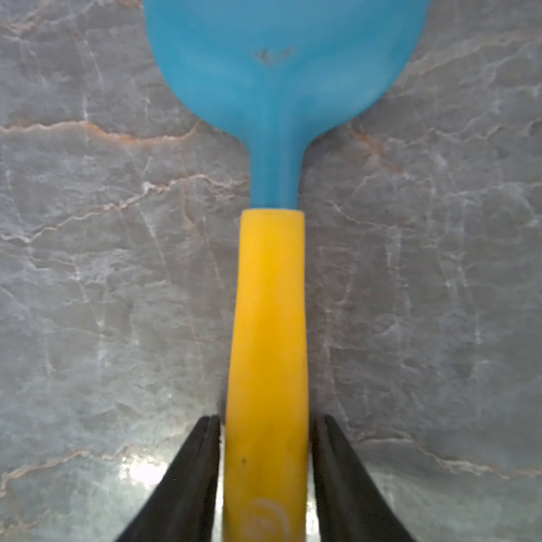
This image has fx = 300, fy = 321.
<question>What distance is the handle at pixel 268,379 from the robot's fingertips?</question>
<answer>It measures 3.2 centimetres.</answer>
